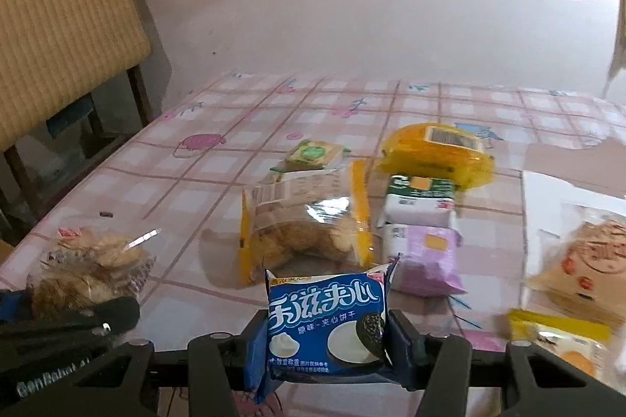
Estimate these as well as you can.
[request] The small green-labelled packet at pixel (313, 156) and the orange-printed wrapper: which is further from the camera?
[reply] The small green-labelled packet
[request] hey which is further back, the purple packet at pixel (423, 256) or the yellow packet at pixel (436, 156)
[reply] The yellow packet
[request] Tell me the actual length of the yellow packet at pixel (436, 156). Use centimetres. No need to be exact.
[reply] 10 cm
